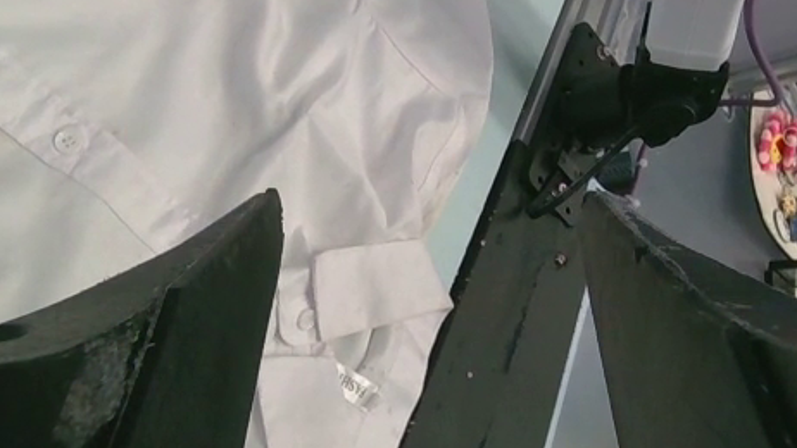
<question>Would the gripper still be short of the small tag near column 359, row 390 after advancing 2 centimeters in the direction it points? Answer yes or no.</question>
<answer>Yes</answer>
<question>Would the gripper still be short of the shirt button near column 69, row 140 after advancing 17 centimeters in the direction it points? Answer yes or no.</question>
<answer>No</answer>
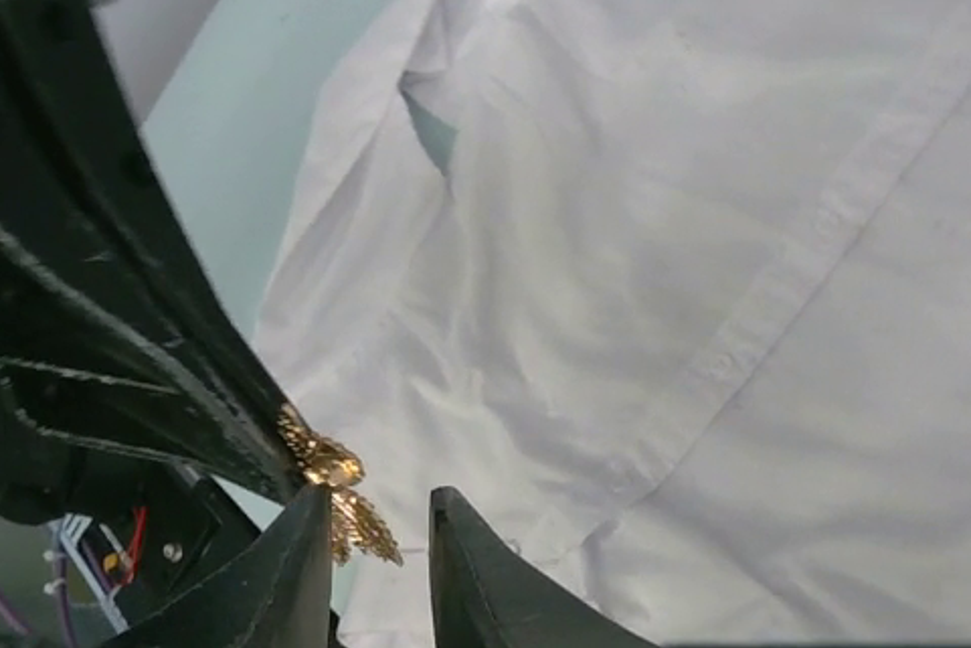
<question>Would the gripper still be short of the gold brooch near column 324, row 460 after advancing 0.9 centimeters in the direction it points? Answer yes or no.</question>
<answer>Yes</answer>
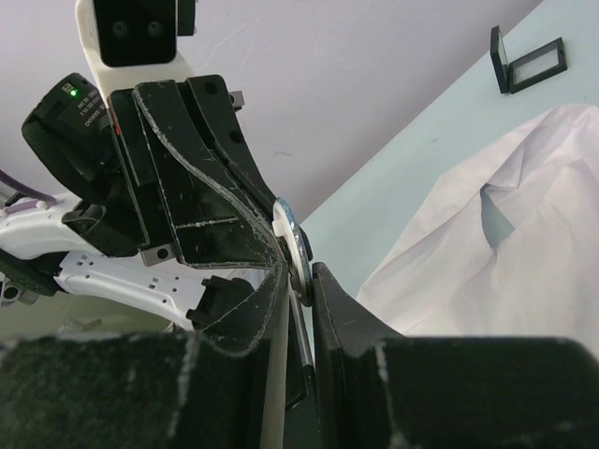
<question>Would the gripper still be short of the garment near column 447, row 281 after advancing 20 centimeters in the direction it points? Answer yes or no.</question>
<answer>No</answer>
